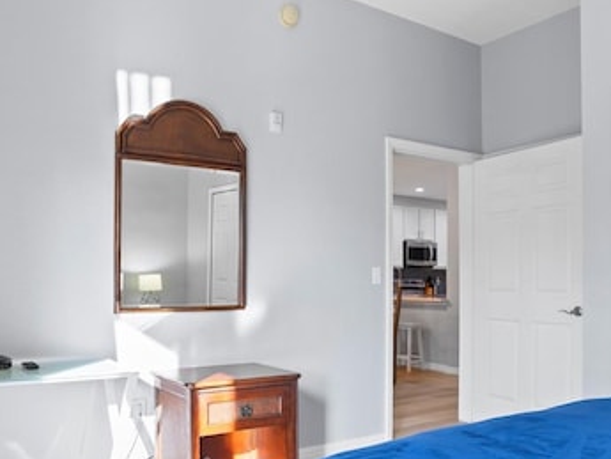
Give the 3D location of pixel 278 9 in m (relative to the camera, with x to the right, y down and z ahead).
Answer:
(-0.17, -1.27, 3.72)

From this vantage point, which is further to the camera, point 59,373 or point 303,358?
point 303,358

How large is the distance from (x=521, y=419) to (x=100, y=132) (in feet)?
7.56

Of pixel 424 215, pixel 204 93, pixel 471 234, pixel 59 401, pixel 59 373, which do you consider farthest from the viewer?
pixel 424 215

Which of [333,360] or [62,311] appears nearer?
[62,311]

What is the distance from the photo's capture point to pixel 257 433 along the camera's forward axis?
292 cm

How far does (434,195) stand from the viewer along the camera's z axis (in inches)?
405

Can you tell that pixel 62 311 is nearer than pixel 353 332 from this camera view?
Yes

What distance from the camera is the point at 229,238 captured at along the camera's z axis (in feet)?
11.0

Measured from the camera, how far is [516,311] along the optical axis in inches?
169

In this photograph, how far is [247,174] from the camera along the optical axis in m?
3.47

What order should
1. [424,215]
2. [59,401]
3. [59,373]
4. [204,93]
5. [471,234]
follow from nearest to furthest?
1. [59,373]
2. [59,401]
3. [204,93]
4. [471,234]
5. [424,215]

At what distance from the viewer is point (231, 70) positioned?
3.48m

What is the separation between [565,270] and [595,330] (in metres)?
0.70

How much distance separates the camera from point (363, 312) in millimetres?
3927

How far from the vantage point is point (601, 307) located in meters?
3.36

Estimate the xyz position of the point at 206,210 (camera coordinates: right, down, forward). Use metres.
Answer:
(-0.54, -0.10, 3.30)

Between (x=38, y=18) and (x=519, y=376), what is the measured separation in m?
3.62

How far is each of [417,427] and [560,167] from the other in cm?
203

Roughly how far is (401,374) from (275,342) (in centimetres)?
390

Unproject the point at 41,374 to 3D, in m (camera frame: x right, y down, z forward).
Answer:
(-1.03, 0.56, 2.25)

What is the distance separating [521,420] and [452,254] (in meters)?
7.46

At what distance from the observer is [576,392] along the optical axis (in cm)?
386
